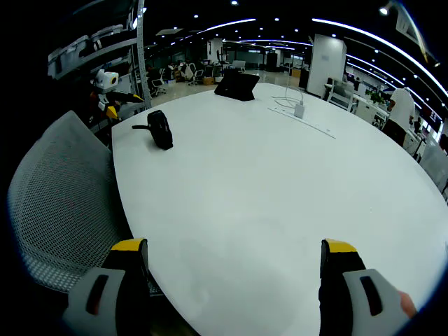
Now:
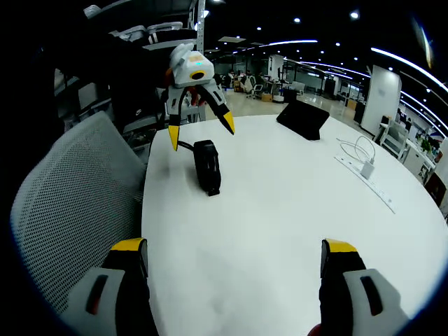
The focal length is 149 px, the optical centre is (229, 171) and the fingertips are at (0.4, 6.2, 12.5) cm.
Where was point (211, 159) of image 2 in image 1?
[162, 121]
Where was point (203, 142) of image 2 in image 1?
[153, 112]
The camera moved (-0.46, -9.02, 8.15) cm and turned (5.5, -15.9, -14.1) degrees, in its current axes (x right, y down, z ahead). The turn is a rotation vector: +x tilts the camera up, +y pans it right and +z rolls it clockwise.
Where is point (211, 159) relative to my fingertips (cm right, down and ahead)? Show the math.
Same point in image 1: (162, 121)
Lens distortion: too large to triangulate
Depth ~ 27.6 cm
Right of the camera = (x - centre x) * depth / focal length = (211 - 229) * 27.6 / 149 = -3.3 cm
Down from the camera = (y - centre y) * depth / focal length = (159 - 171) * 27.6 / 149 = -2.2 cm
Offset = (right, down, depth) - fingertips = (-3.3, -2.2, 27.6) - (0.4, 6.2, 12.5) = (-3.7, -8.4, 15.1) cm
Between the fingers? no
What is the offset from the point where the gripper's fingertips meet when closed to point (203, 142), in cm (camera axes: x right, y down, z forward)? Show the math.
Same point in image 1: (153, 112)
Lens distortion: too large to triangulate
Depth ~ 29.7 cm
Right of the camera ~ -5.4 cm
Down from the camera ~ -6.0 cm
Offset = (right, down, depth) - fingertips = (-5.4, -6.0, 29.7) - (0.4, 6.2, 12.5) = (-5.8, -12.2, 17.2) cm
Between the fingers? no
